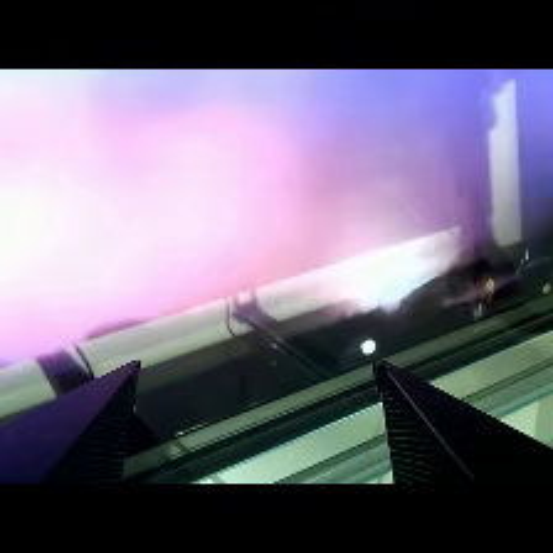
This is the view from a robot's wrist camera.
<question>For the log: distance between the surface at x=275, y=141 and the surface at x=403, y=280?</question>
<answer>12.4 centimetres</answer>
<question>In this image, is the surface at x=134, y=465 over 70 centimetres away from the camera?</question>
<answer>no</answer>
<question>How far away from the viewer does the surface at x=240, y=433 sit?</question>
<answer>38.6 centimetres</answer>
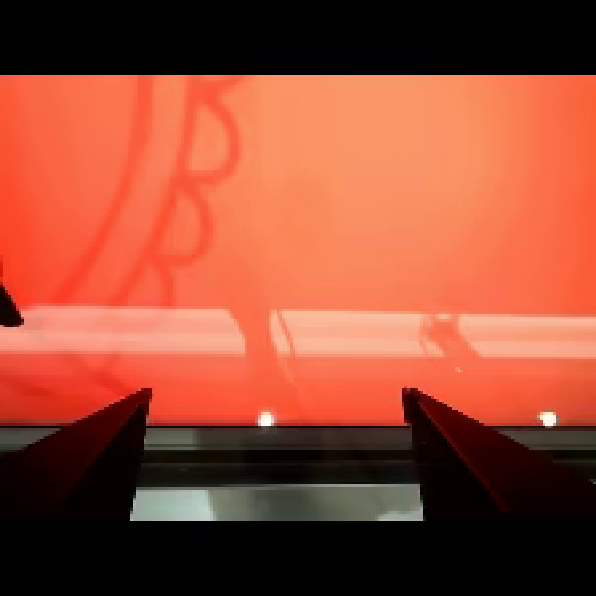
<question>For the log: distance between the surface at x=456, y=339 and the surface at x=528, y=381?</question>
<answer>4.5 centimetres</answer>
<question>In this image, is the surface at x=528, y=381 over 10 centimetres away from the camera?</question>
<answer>yes</answer>
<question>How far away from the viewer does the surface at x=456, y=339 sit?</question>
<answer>30.2 centimetres</answer>
